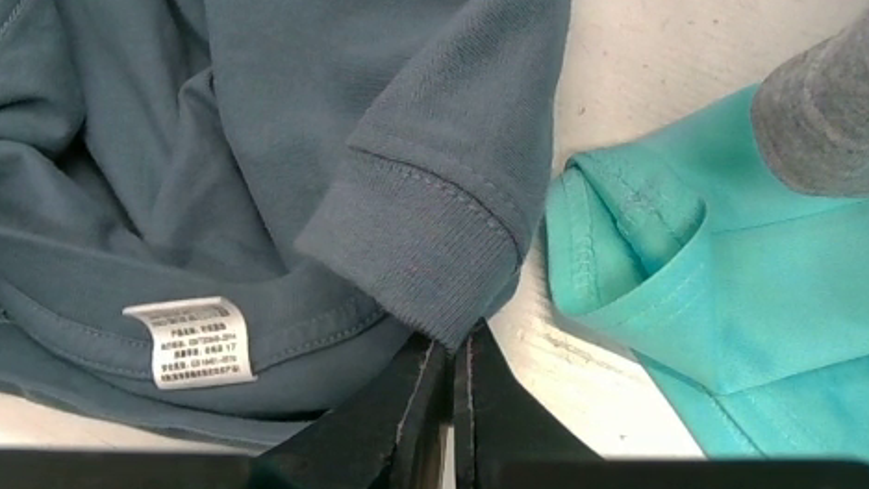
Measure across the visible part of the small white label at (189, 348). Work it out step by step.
Physical span: about 2.2 cm
Edge pixels: (183, 301), (194, 388)
Apparent span = sqrt((194 - 183)^2 + (388 - 301)^2) = 88 px
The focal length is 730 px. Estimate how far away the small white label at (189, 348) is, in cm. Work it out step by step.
Distance = focal length * physical span / apparent span = 730 * 2.2 / 88 = 18.3 cm
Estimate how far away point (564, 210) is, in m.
0.228
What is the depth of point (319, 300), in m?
0.183
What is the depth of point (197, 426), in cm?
20.4
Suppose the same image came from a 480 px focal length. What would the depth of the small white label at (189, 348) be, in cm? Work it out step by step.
Distance = focal length * physical span / apparent span = 480 * 2.2 / 88 = 12.0 cm
